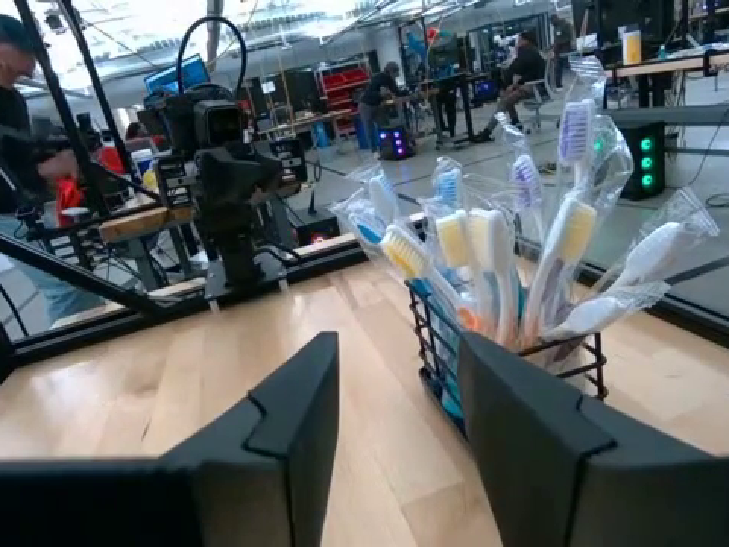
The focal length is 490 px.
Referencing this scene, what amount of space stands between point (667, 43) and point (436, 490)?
13.359 ft

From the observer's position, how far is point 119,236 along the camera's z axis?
185.0cm

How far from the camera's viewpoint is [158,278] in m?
1.99

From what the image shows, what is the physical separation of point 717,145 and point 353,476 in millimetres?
3710

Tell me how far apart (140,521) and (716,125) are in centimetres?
367.9

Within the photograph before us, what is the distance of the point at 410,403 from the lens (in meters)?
0.41

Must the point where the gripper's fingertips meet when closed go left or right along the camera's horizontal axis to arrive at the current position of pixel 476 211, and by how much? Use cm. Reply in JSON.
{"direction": "right", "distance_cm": 4.9}

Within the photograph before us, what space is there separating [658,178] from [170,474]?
3.92 m

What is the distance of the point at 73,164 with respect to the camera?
2.01 meters

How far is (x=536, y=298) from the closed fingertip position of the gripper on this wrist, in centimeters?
18.4

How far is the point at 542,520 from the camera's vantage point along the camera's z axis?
6.9 centimetres

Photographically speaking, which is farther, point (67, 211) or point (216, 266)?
point (67, 211)

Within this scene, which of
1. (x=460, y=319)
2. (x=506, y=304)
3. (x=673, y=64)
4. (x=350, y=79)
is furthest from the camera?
(x=350, y=79)

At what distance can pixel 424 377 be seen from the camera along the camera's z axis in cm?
42.7

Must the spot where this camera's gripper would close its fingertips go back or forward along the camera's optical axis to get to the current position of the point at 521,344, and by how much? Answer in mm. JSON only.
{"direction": "forward", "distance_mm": 169}

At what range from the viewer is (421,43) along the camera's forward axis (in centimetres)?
568.7

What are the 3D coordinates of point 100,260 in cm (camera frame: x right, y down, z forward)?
(-109.9, -5.4, 203.2)

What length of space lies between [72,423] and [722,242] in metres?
2.91

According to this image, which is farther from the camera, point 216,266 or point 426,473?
point 216,266

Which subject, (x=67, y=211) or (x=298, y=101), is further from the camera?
(x=298, y=101)

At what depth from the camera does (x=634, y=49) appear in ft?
10.87

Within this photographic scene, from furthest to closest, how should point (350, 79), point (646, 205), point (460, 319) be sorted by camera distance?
point (350, 79), point (646, 205), point (460, 319)

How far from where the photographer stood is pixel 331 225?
9.027 ft

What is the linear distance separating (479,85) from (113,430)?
613.2 cm

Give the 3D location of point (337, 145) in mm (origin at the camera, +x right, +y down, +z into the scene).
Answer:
(-324, -1558, 5968)

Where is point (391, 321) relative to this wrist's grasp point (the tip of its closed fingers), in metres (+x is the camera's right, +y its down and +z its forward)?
(0.021, 0.037, 0.455)

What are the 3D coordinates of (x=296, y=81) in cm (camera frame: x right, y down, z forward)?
(-75.0, -213.0, 542.7)
